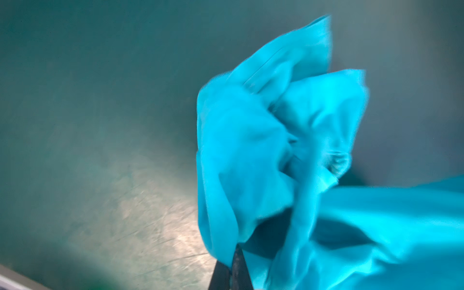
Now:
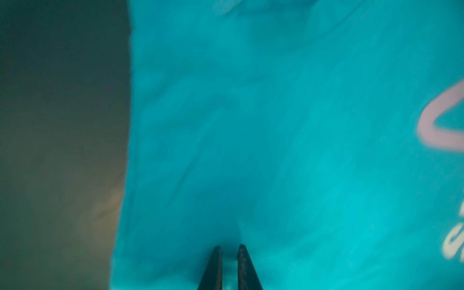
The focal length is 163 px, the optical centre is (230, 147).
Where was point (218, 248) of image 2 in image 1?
moved
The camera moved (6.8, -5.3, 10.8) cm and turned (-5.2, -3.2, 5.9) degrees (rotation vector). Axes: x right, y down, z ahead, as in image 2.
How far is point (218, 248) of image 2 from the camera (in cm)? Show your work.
In image 1: it moved, so can't triangulate
Estimated depth: about 8.7 cm
